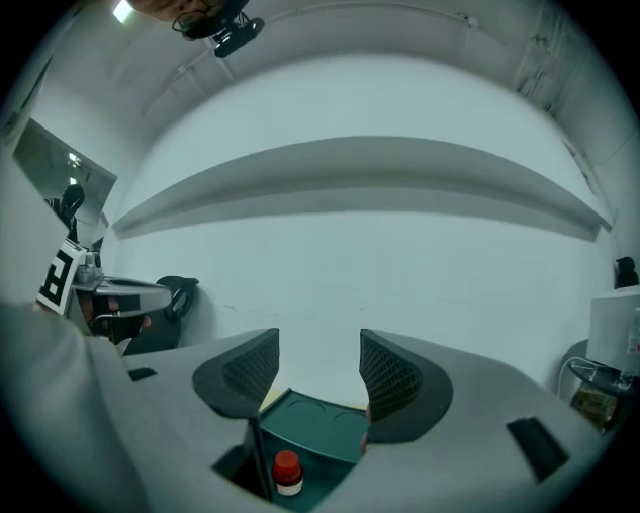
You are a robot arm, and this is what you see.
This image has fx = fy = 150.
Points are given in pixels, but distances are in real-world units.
distance from point x=271, y=227 to point x=288, y=177 is roughly 0.20 meters
From the viewpoint of this photo, point x=374, y=290 is 0.41 meters away.
As for point x=354, y=371 and point x=288, y=177, the farther away is point x=288, y=177.
Seen from the camera, point x=358, y=161 lies at a depth of 0.44 meters.
Straight-line distance, point x=243, y=272 to point x=333, y=160: 0.49 meters.
The estimated depth of point x=243, y=272 from the camera is 0.51 meters.
Along the camera's viewing axis, point x=271, y=227 is 0.52 meters out.
Point x=333, y=160 is at a depth of 0.44 meters.
